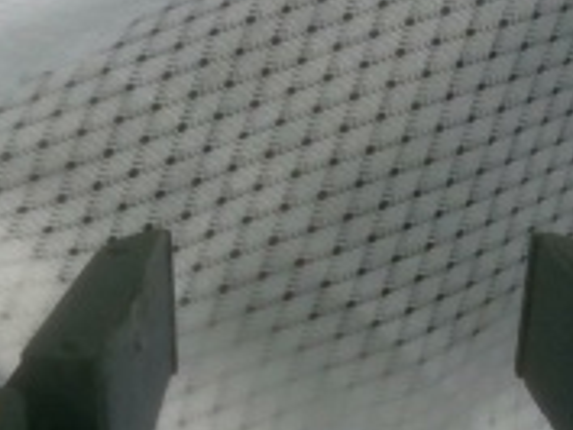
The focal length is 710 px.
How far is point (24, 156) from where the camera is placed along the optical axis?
0.126 m

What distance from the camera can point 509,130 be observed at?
133 millimetres

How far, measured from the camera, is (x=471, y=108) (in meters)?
0.128

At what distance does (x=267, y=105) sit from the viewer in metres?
0.124

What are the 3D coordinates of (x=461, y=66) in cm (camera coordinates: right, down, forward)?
(3.1, -2.6, 12.6)

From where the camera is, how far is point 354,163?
12.4 cm

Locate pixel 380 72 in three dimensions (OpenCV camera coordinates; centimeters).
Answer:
(1.7, -2.5, 12.5)

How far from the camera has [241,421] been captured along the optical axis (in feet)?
0.400

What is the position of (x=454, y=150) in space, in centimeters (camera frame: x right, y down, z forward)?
(3.1, -1.2, 12.9)

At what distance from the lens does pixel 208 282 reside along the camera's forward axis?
0.122m

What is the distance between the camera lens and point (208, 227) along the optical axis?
0.122m

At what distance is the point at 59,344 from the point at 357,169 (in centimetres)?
6.7

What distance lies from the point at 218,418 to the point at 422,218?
5.1 cm

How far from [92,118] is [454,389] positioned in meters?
0.087

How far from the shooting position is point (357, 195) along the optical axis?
12.4 centimetres

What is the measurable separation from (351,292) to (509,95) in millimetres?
47

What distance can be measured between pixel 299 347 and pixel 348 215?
0.025 meters

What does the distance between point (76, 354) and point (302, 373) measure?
64 mm
